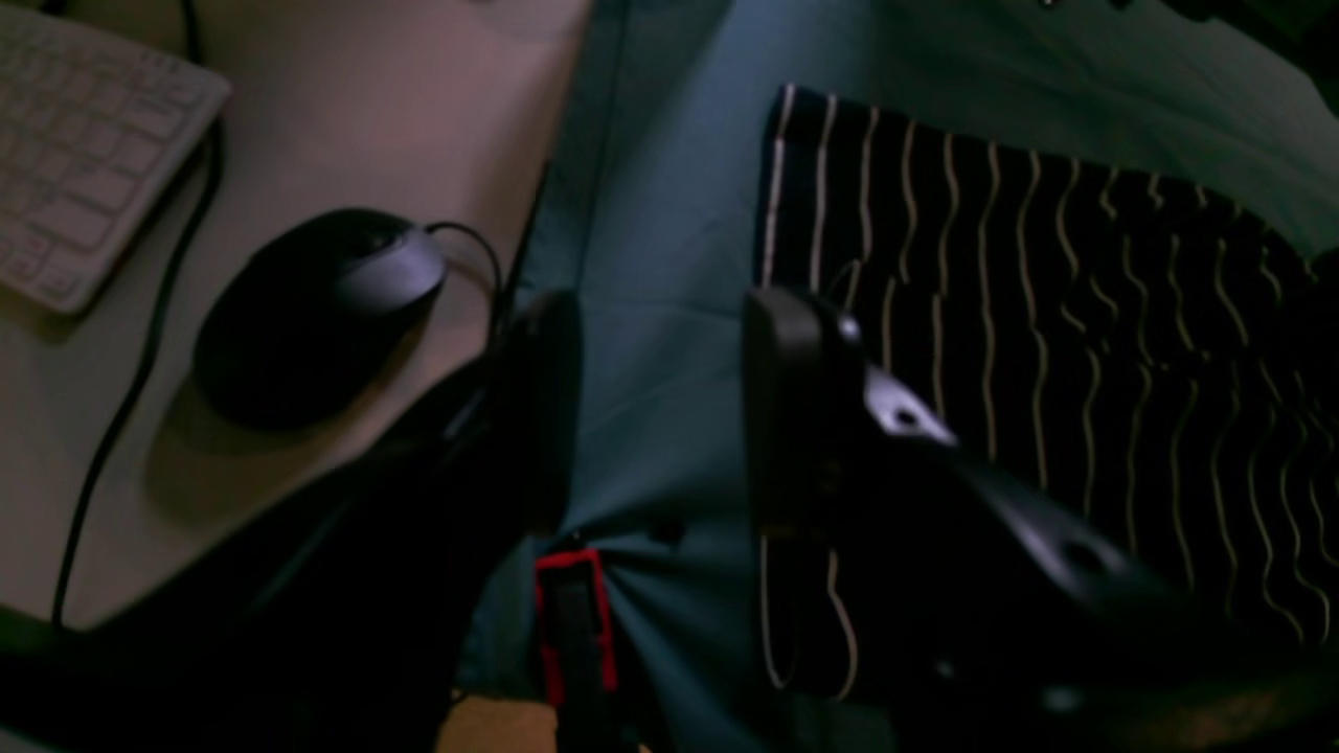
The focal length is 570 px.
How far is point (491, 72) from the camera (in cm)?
30.3
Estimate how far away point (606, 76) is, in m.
0.315
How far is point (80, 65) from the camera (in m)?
0.248
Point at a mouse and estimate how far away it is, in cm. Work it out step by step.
Location: (314, 302)
Edge pixels: (227, 416), (398, 217)
Size in the image = sqrt((398 - 227)^2 + (416 - 217)^2) = 262 px
True size: about 10.3 cm
Distance from the camera = focal length * true size / size in the image = 570 * 10.3 / 262 = 22.4 cm
